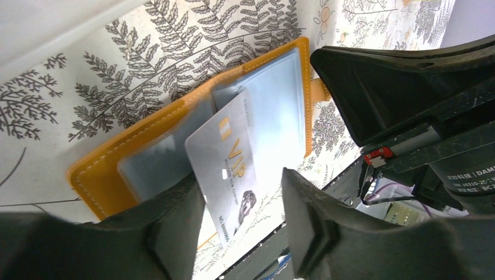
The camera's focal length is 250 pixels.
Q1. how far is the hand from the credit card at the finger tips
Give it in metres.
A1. About 0.024 m

